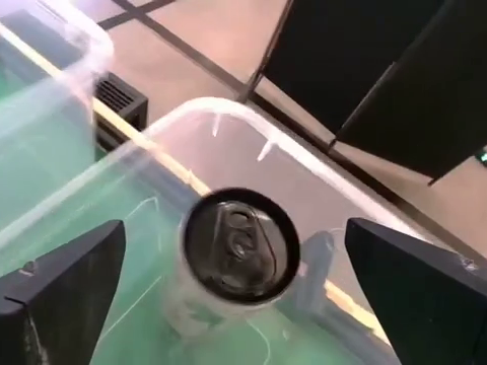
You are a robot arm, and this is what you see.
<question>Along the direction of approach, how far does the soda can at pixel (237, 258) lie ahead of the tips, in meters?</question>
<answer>0.034</answer>
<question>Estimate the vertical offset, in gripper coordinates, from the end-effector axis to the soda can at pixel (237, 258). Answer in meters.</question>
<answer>down by 0.030</answer>
